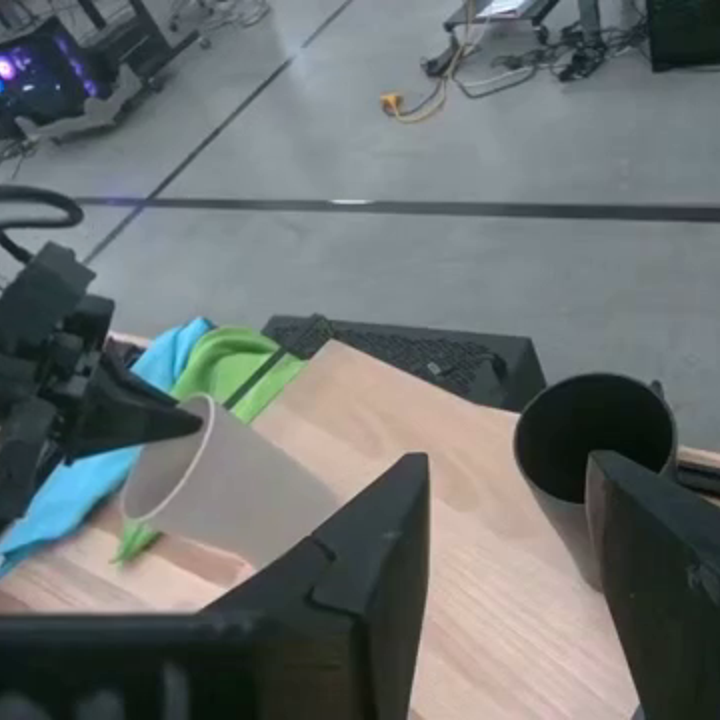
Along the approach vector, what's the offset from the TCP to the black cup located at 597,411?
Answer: About 21.7 centimetres, forward only.
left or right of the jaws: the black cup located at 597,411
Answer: I'm going with right.
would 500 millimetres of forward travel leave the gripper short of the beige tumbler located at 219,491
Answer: nope
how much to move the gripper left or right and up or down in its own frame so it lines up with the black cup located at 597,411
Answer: It's 6.8 centimetres right and 8.7 centimetres down in the gripper's frame.
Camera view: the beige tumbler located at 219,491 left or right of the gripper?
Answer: Left, that's it.
